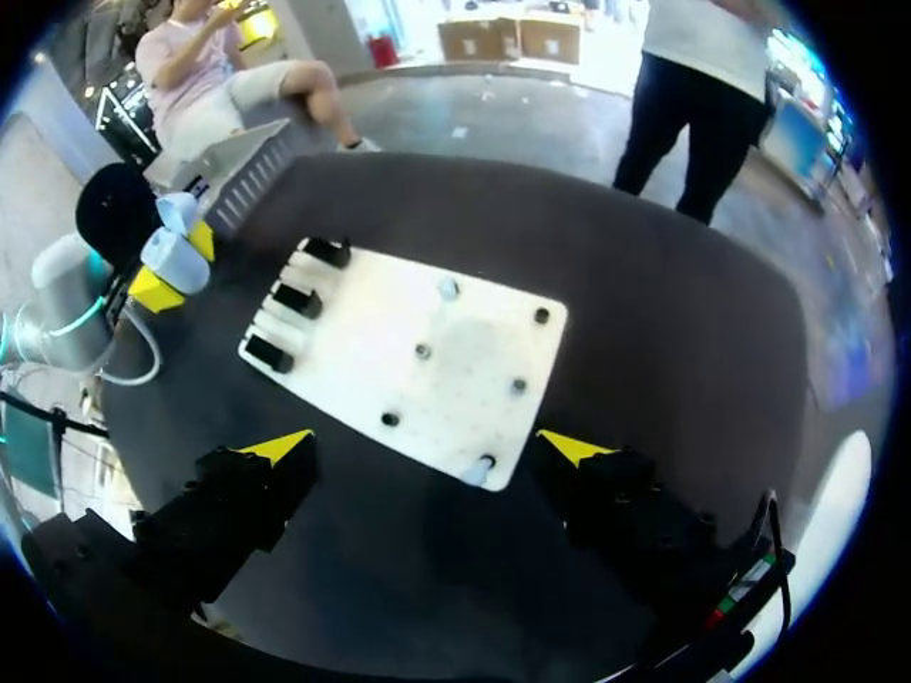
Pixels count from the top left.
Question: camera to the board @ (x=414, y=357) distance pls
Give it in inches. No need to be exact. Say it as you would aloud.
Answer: Ten inches.

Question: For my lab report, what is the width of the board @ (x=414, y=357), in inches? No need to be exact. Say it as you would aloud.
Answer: Six inches.

